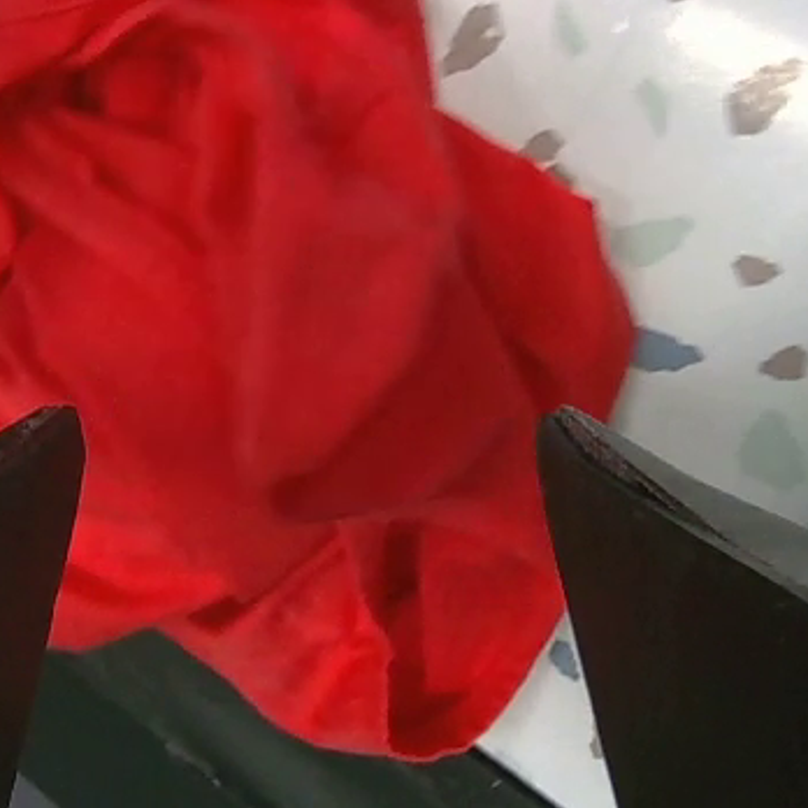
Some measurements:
- fingers to the red fabric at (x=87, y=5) forward along the gripper's axis (cm): 10
- the red fabric lateral offset from the jaws (cm): left: 5
